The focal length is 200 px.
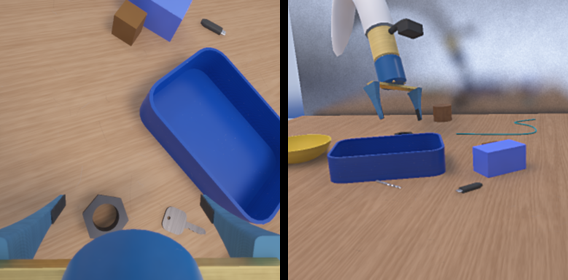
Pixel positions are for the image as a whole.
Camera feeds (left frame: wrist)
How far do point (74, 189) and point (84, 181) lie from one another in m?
0.012

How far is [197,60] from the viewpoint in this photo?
0.838 feet

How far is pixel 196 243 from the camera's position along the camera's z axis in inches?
8.74

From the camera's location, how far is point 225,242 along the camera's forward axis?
0.120 metres

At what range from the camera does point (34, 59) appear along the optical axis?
226 millimetres

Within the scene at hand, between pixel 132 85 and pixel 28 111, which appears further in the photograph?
pixel 132 85

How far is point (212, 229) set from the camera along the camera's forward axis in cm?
23.1

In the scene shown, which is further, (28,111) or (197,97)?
(197,97)

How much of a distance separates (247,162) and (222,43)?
185 mm

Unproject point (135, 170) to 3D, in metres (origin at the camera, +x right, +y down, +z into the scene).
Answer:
(-0.005, 0.035, 0.224)

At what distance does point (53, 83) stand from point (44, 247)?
0.171 meters

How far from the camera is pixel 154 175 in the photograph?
0.750 ft

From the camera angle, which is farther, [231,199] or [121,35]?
[121,35]

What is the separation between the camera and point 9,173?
19.3 cm

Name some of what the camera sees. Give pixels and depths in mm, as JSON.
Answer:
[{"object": "key", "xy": [179, 222], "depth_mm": 219}, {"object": "nut", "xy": [114, 225], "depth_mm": 191}, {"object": "block", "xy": [128, 22], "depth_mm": 233}, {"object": "tray", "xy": [224, 135], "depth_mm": 262}, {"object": "plug", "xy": [212, 27], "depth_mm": 298}]

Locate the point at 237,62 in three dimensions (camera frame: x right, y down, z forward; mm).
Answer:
(150, -120, 303)

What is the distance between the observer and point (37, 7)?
24.2cm

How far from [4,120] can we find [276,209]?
0.300m
